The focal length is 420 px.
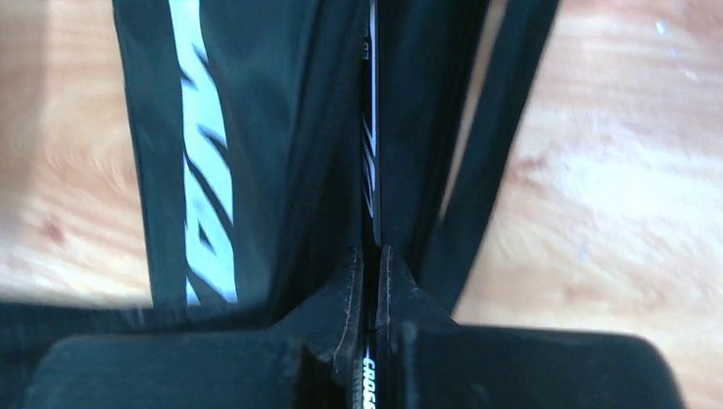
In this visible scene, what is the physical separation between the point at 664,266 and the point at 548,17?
9.8cm

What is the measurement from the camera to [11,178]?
0.253 m

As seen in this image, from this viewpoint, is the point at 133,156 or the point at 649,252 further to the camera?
the point at 133,156

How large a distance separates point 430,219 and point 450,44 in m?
0.066

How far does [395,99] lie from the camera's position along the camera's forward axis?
16.0cm

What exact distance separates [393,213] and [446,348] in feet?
0.450

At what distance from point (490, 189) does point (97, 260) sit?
22.2cm

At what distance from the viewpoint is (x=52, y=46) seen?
219 mm

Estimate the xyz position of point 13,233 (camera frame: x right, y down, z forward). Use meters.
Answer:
(-0.217, 0.018, 0.264)

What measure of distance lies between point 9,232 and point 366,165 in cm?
26.2

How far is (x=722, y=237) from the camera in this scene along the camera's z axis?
0.456 feet

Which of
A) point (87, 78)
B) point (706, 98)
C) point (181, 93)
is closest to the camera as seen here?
point (706, 98)

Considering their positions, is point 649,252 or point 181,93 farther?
point 181,93

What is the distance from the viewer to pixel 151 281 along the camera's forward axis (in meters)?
0.233

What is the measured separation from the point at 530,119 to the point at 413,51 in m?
0.049

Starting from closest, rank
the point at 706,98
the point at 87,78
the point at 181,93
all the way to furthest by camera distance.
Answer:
1. the point at 706,98
2. the point at 181,93
3. the point at 87,78

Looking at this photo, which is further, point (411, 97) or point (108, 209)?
point (108, 209)

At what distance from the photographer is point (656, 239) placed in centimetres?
14.6

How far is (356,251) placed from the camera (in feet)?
0.452

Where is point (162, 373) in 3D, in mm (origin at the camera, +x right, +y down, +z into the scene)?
(-15, 13, 32)

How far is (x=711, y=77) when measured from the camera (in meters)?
0.130

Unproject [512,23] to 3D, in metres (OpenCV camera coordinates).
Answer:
(0.053, -0.063, 0.146)

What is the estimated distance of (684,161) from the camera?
13.8 centimetres
